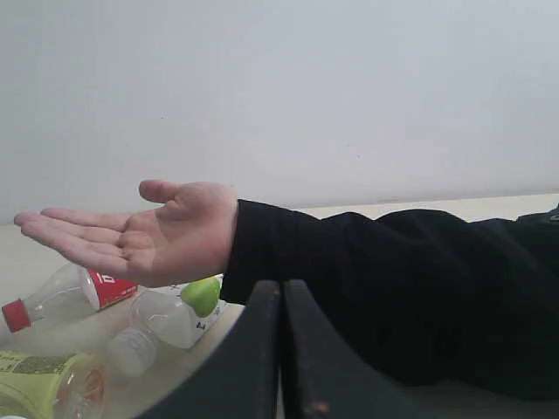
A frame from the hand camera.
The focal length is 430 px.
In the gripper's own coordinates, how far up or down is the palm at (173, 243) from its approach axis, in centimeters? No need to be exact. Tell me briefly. Go 7 cm down.
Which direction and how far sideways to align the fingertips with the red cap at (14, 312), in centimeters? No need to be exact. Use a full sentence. Measured sideways from the fingers, the position of the red cap at (14, 312) is 27 cm left.
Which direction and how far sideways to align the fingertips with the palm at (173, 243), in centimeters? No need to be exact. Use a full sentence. Measured sideways from the fingers, the position of the palm at (173, 243) is 7 cm left.
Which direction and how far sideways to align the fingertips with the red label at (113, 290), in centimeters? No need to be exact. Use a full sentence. Measured sideways from the fingers, the position of the red label at (113, 290) is 18 cm left.
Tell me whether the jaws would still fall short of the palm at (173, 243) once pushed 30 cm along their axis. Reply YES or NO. NO
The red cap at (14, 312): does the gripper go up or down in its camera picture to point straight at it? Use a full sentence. Seen from the hand camera, aiming at the red cap at (14, 312) calls for a shift down.
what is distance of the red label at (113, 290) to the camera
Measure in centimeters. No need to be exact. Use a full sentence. From where the picture was taken, the red label at (113, 290) is about 50 cm away.
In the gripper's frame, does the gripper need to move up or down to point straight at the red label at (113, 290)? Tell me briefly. It's down in the gripper's frame.
